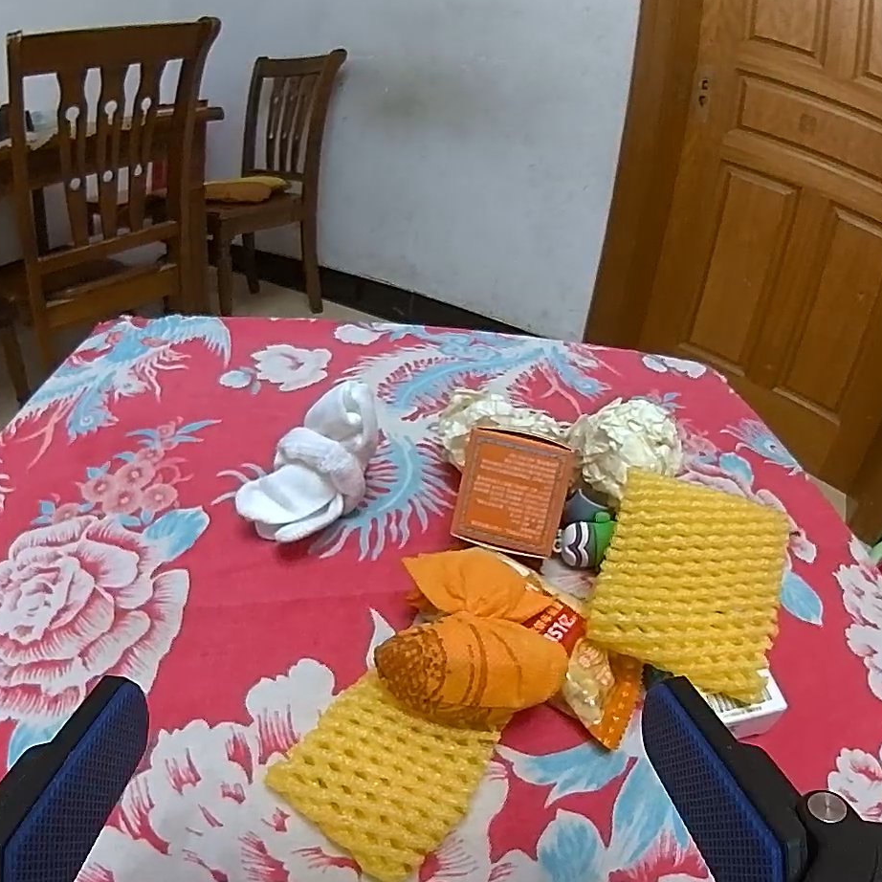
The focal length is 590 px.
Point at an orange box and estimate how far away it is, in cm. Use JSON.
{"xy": [510, 502], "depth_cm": 24.7}
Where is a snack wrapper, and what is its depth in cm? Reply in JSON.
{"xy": [595, 678], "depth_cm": 20.5}
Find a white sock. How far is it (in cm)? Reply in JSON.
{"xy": [318, 469], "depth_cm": 26.9}
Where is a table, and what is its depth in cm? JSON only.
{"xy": [51, 622], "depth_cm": 22.1}
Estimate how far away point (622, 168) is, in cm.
121.7
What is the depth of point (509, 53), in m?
1.220
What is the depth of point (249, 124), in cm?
171.0
